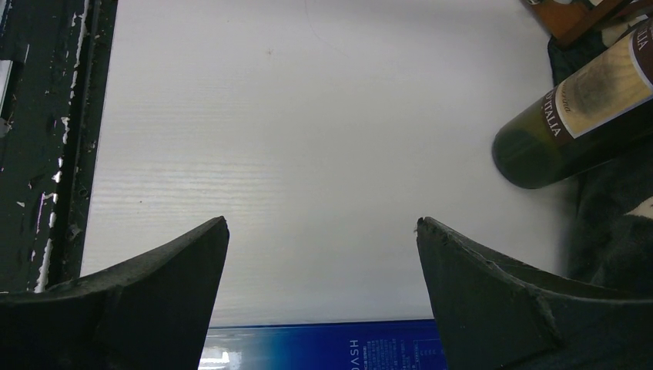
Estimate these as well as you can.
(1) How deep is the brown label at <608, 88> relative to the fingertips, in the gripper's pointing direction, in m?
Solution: 0.114 meters
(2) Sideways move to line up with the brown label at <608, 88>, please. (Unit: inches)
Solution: Right: 7.7 inches
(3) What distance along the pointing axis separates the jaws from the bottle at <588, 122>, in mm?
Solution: 110 millimeters
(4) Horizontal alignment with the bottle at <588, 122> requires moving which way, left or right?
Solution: Right
